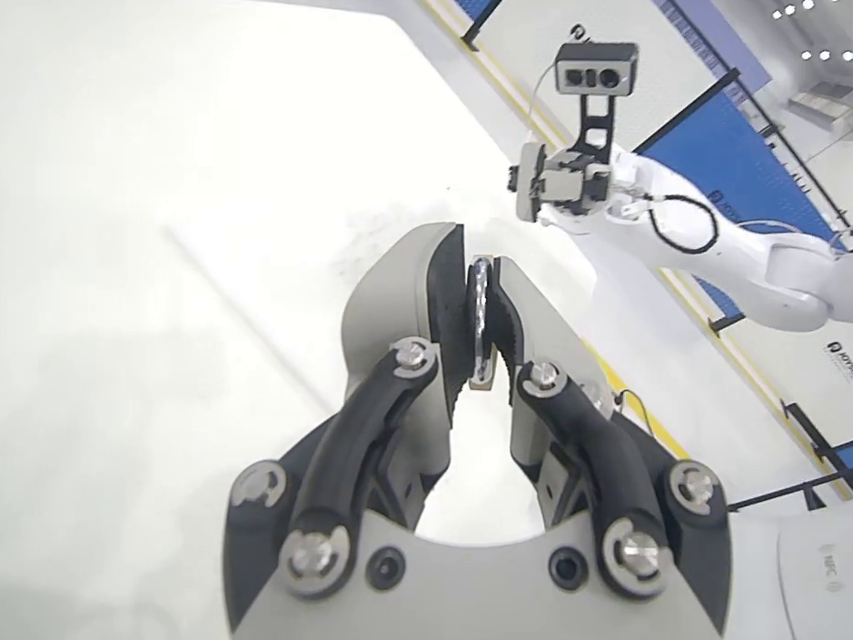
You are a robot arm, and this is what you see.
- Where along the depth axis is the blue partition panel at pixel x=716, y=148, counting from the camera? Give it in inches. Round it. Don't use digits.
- one hundred ten inches
